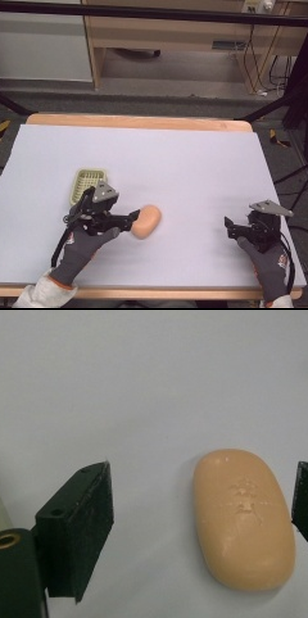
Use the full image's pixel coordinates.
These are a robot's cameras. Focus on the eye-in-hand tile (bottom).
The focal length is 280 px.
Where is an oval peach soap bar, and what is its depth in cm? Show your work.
Pixel: (241, 518)
Endpoints: (227, 449), (258, 591)
Size in pixels = sqrt((258 - 227)^2 + (591 - 449)^2) = 145 px
Physical size ≈ 8.8 cm
Depth = focal length * physical size / size in pixels = 280 * 8.8 / 145 = 17.0 cm
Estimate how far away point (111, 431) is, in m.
0.21
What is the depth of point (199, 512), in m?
0.16
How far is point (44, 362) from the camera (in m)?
0.25
